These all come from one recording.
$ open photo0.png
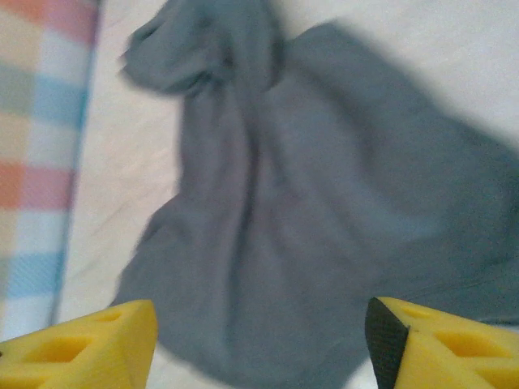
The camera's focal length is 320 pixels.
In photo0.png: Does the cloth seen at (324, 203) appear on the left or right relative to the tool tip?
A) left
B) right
B
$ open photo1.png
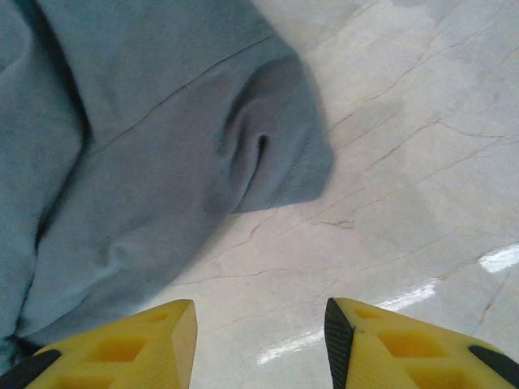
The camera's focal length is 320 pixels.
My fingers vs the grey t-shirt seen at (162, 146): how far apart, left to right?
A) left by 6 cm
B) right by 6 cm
A
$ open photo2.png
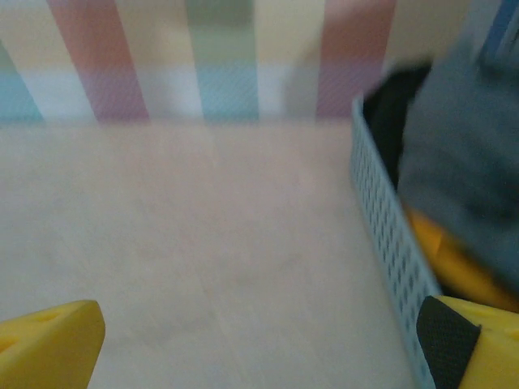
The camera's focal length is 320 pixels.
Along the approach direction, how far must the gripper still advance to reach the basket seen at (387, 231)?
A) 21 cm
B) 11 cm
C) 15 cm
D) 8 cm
C
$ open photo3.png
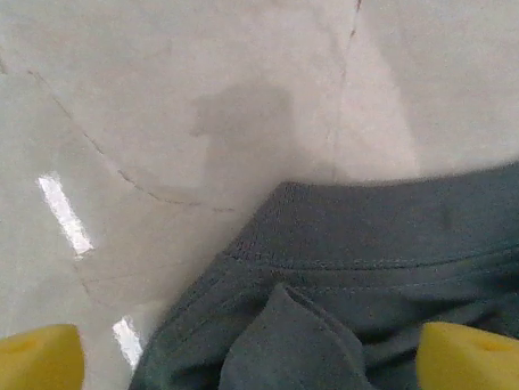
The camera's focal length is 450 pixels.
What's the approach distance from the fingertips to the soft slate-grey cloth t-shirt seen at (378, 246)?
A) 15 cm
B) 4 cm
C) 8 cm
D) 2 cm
B
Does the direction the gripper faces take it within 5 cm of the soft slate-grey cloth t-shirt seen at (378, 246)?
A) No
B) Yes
B
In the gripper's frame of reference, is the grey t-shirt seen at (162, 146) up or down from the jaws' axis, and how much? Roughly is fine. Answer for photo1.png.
up by 2 cm
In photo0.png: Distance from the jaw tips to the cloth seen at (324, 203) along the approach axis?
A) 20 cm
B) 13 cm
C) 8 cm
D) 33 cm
A
